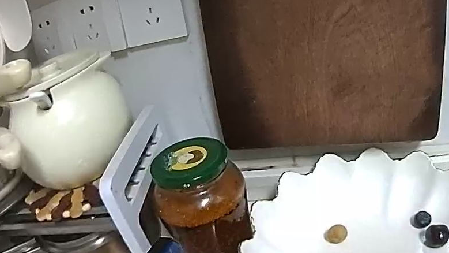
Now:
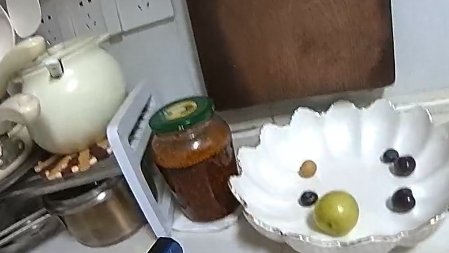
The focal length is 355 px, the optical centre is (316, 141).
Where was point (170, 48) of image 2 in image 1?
[181, 71]
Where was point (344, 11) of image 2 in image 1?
[390, 51]
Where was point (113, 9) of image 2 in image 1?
[117, 22]
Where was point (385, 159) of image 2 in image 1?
[415, 222]
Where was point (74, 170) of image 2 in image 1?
[65, 215]
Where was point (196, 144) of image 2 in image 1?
[204, 202]
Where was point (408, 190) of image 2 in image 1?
out of view
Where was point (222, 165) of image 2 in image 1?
[233, 221]
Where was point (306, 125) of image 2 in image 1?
[332, 174]
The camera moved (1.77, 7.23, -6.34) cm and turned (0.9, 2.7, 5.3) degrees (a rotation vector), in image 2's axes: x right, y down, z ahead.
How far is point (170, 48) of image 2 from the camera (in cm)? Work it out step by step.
Same point in image 1: (181, 71)
Lens distortion: too large to triangulate
Depth by eye: about 47.8 cm
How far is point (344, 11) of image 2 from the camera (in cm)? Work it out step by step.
Same point in image 1: (390, 51)
Lens distortion: too large to triangulate
Depth by eye: about 44.8 cm
